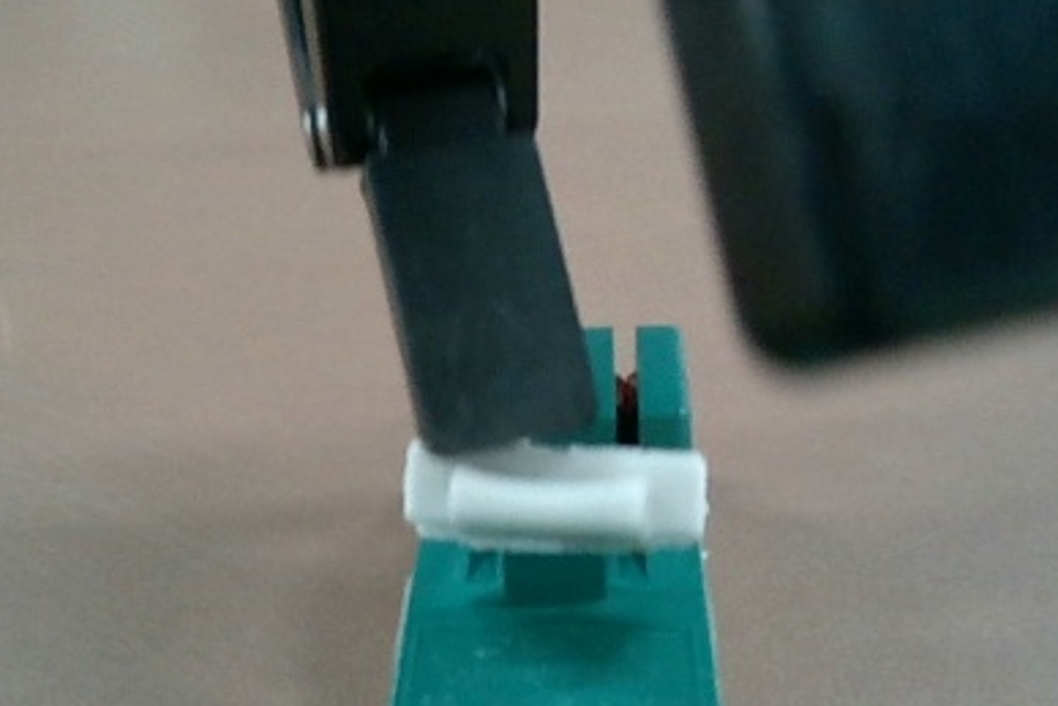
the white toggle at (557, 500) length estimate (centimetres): 3.7
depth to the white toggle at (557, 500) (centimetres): 12.7
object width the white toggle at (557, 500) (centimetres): 1.3
